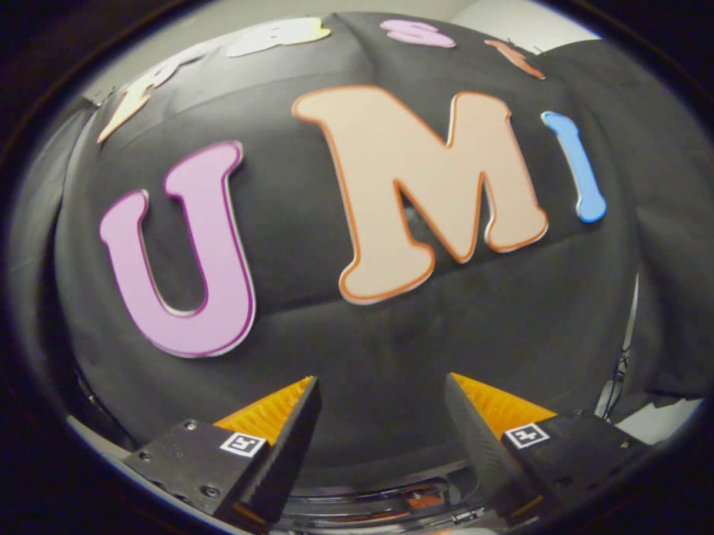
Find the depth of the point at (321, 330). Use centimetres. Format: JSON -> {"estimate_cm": 29.4}
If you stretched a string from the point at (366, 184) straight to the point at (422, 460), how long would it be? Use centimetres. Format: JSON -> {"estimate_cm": 52.6}
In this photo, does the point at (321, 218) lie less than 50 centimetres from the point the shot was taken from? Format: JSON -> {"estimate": true}
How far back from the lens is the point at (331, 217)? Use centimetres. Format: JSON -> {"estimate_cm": 28.1}
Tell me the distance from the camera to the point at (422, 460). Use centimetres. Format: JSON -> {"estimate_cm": 31.5}
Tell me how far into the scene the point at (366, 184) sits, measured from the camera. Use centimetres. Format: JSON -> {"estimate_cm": 27.4}
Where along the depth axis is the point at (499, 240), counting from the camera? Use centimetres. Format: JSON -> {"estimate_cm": 30.0}
